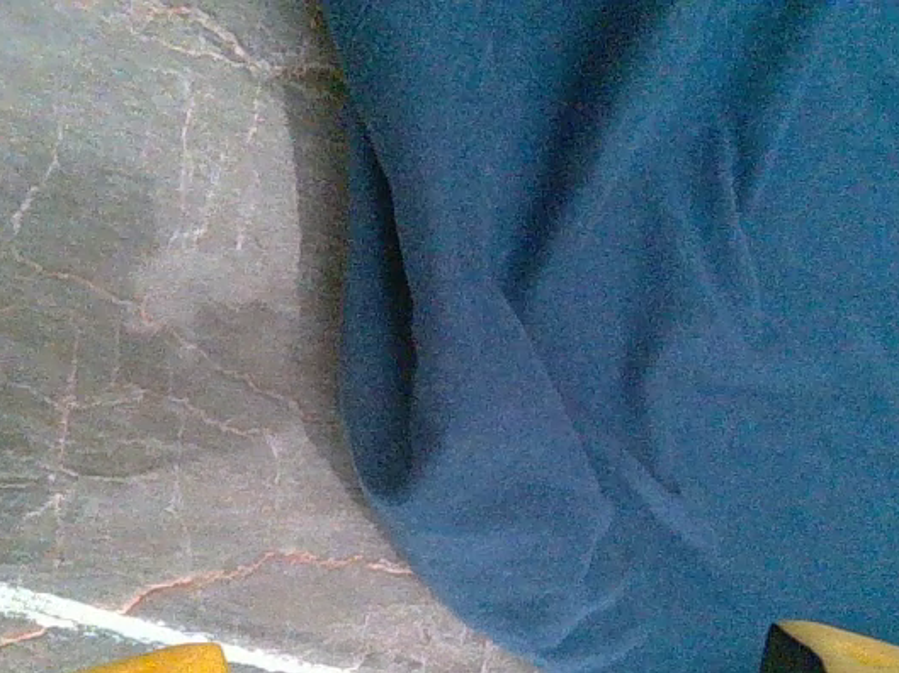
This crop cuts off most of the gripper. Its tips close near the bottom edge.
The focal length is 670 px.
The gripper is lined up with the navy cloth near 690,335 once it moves 6.3 centimeters right and 0.0 centimeters up.
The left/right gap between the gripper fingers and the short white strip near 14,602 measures 9.9 centimeters left.
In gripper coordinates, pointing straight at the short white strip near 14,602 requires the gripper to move down.
